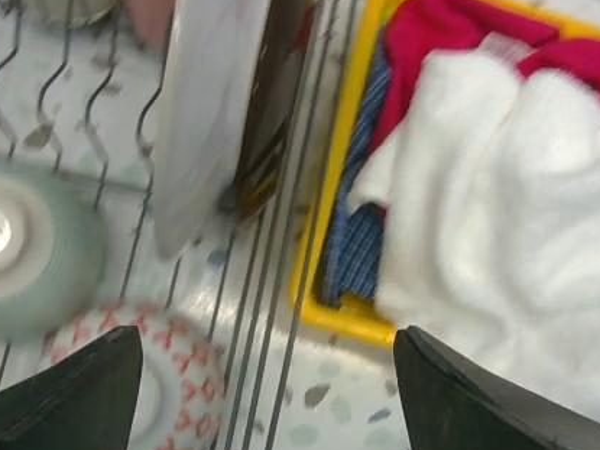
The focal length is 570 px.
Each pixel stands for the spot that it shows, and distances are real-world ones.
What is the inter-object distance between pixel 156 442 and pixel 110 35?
28.6 centimetres

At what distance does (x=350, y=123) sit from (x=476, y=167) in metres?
0.082

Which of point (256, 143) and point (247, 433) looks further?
point (247, 433)

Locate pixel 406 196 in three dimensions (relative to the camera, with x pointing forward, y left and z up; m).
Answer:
(0.342, -0.063, 0.017)

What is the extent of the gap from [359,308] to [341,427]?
0.081 m

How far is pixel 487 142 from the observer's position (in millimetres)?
318

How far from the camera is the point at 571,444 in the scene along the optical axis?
0.235 ft

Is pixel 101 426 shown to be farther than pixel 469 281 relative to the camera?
No

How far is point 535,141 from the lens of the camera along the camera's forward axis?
1.020 feet

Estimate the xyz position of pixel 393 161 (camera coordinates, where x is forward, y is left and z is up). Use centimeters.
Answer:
(34.9, -5.6, 3.8)

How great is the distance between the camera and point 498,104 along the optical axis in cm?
32.2

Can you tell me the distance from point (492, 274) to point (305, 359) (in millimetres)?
135

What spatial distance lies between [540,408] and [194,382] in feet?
0.810

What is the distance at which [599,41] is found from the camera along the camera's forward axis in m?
0.396

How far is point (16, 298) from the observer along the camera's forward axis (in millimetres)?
306

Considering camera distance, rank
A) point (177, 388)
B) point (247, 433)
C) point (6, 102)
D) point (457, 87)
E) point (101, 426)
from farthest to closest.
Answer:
point (6, 102)
point (247, 433)
point (457, 87)
point (177, 388)
point (101, 426)

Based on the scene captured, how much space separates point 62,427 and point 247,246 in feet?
1.004

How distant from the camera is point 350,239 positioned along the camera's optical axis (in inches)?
14.17

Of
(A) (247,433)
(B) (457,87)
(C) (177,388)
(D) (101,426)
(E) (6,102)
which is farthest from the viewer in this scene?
(E) (6,102)

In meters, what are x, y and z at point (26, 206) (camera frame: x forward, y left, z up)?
(0.312, 0.153, 0.011)

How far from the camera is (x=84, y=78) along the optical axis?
15.92 inches

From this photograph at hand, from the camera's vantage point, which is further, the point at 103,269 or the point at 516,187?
the point at 103,269

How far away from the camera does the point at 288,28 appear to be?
0.323m
